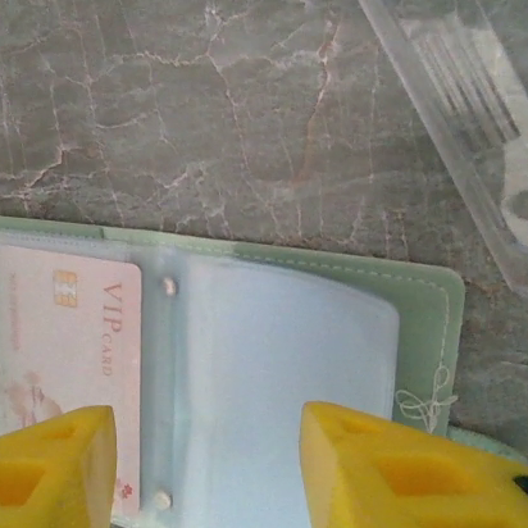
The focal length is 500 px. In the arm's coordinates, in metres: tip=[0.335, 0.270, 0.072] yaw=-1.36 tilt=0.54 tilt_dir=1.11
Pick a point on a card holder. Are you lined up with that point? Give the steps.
Card holder: pixel (301, 356)
Spot straight below the gripper: (284, 340)
Error right in the image ≈ 0.005 m
Error up in the image ≈ -0.004 m
Image right, in the arm's axes = (cos(yaw), sin(yaw)) = (cos(-1.36), sin(-1.36)) = (0.209, -0.978)
Image up, in the arm's axes = (-sin(yaw), cos(yaw)) = (0.978, 0.209)
Move = error right × image right + error up × image up = 0.005 × (0.209, -0.978) + (-0.004) × (0.978, 0.209) = (-0.003, -0.006) m
Goal = tip + move = (0.335, 0.270) + (-0.003, -0.006) = (0.332, 0.264) m
Length of the move = √((-0.003)² + (-0.006)²) = 0.007 m
Lined up (within 0.02 m)? 0.007 < 0.02, so yes
